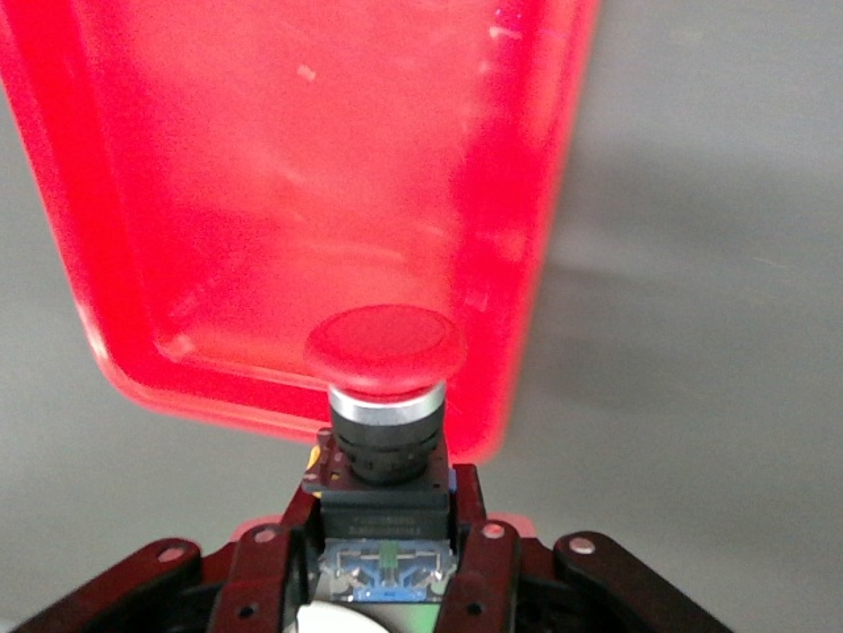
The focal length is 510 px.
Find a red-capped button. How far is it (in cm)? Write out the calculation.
Pixel: (373, 350)
Edge pixels: (306, 350), (464, 350)
Apparent span = 464 − 306 = 158 px
True span ≈ 4.1 cm
Depth = focal length × true span / apparent span = 510 × 4.1 / 158 = 13.2 cm
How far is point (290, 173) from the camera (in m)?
0.267
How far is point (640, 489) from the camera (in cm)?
34.4
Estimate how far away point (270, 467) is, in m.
0.399
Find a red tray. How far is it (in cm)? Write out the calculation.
Pixel: (258, 168)
Edge pixels: (53, 229), (548, 229)
Apparent span = 548 − 53 = 495 px
True span ≈ 26.3 cm
Depth = focal length × true span / apparent span = 510 × 26.3 / 495 = 27.1 cm
